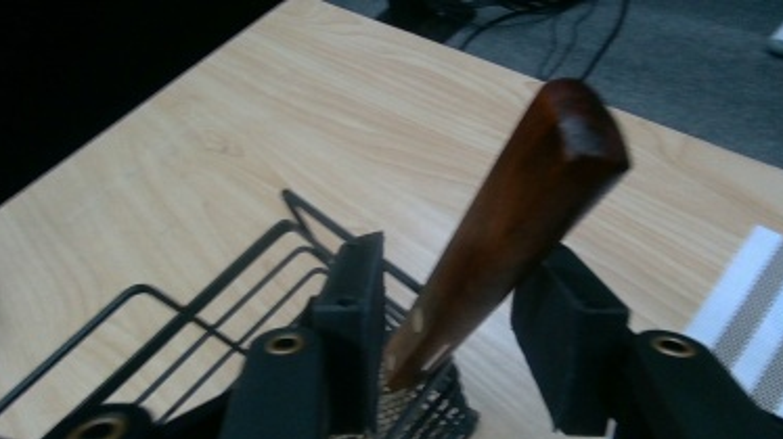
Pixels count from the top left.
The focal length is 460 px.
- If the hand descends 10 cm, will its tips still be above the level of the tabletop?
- Yes
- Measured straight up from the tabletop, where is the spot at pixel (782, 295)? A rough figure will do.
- ~0 cm
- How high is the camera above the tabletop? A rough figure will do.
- ~25 cm
